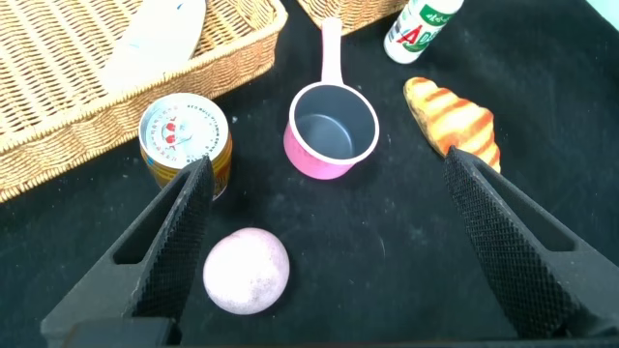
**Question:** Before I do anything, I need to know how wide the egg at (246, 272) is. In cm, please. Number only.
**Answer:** 6.6

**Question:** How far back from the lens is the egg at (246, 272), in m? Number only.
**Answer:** 0.234

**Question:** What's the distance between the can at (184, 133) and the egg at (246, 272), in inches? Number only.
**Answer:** 4.4

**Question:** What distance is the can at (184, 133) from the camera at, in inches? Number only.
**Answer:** 8.7

